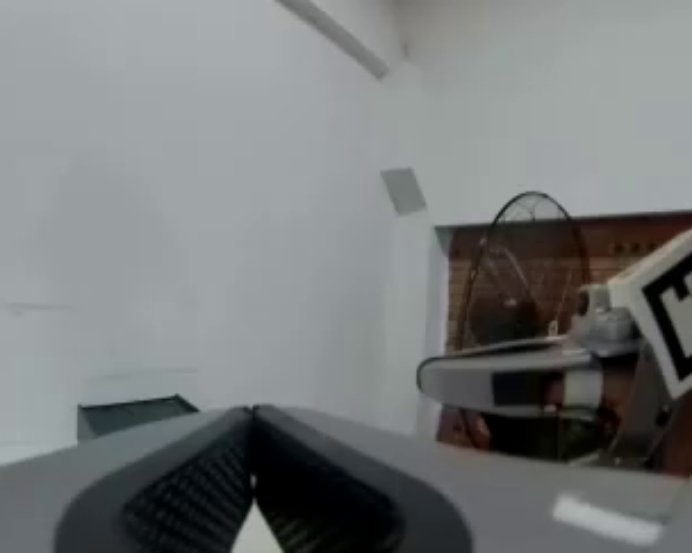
Input: is the surface at (324, 340) closer than 0.6 m to the camera
(Y/N)
Output: N.
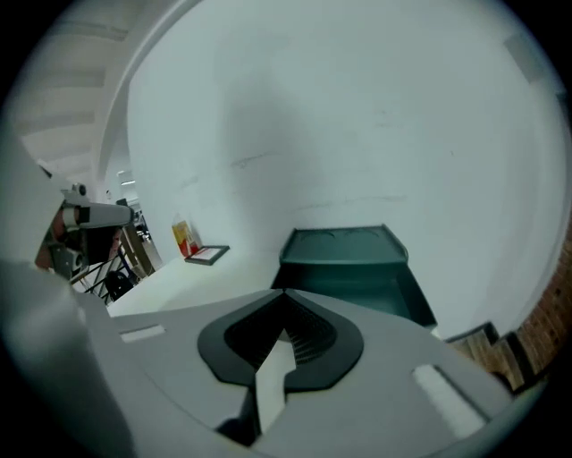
Input: is the surface at (307, 185) closer than 0.8 m to the camera
(Y/N)
Output: Y.
